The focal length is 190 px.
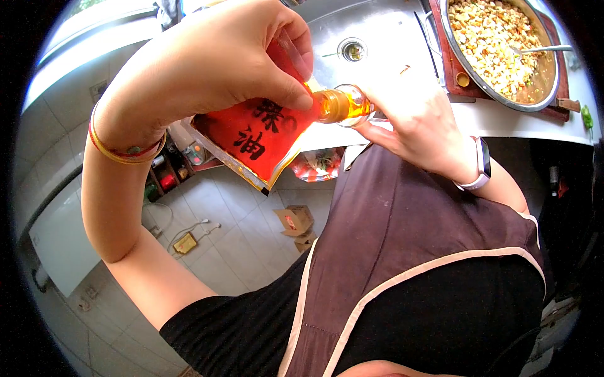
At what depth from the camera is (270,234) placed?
1.783 metres

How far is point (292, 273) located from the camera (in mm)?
247

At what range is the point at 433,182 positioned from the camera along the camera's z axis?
0.668 ft

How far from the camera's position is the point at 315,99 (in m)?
0.139

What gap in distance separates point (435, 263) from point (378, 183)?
152 mm

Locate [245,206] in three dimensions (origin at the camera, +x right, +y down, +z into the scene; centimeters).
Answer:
(-54.9, 16.5, 161.4)

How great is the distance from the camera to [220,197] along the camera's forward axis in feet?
4.657

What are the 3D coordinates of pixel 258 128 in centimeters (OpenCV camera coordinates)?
(-3.3, -3.8, 12.1)

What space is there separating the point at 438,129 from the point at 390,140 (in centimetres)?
5.0

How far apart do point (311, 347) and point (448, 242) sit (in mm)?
171

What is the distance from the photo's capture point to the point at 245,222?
1.583 m

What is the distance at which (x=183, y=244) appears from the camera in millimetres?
1114

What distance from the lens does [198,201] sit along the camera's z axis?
4.103 ft

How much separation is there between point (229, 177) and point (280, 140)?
144.9 cm

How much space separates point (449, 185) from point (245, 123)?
23.4cm

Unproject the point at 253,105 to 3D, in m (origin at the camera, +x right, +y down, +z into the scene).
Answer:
(-0.036, -0.053, 0.113)

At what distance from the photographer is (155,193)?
0.925 meters
